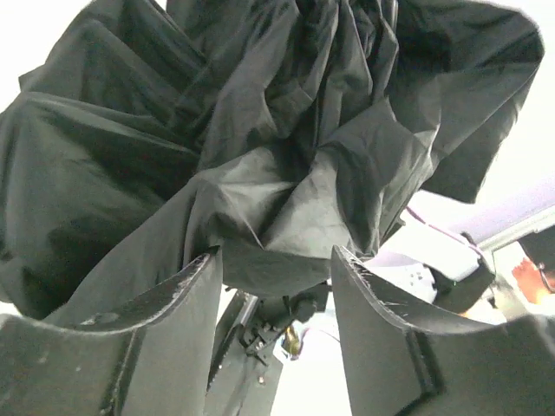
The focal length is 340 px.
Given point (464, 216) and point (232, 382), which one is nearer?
point (232, 382)

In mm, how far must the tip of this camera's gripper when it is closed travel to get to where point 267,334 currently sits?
518

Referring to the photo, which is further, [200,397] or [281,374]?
[281,374]

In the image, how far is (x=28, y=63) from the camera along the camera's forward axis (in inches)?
21.40

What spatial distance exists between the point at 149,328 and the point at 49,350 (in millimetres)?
24

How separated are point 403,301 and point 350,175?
4.83 inches

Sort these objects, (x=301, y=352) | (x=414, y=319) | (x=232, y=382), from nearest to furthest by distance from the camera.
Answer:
(x=414, y=319)
(x=232, y=382)
(x=301, y=352)

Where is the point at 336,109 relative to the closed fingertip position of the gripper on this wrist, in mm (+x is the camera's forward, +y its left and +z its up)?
(51, -35, 78)

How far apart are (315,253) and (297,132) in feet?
0.254

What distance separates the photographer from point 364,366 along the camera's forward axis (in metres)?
0.082

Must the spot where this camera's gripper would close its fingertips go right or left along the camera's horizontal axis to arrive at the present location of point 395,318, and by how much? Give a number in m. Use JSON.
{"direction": "right", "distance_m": 0.026}

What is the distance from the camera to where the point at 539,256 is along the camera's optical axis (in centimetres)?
91.2

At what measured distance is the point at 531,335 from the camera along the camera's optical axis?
3.3 centimetres

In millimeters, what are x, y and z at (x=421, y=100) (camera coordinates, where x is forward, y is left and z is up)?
(221, -92, 72)

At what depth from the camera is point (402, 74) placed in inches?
8.96

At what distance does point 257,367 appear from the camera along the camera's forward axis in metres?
0.565

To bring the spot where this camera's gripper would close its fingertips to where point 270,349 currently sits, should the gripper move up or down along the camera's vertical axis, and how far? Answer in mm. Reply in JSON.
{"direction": "down", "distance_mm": 236}

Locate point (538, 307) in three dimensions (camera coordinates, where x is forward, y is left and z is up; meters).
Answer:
(0.954, -0.736, -0.275)

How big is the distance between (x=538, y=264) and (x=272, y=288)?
1028 millimetres

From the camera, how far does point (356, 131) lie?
7.94 inches

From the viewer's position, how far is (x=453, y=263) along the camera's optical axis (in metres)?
0.554

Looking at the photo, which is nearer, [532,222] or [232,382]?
[232,382]

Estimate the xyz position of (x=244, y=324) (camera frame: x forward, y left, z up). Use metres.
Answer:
(0.602, 0.063, -0.203)

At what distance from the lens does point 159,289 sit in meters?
0.091

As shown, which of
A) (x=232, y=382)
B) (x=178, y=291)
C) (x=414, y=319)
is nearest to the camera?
(x=414, y=319)

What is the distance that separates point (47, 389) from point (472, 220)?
0.898m

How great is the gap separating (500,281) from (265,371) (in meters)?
0.751
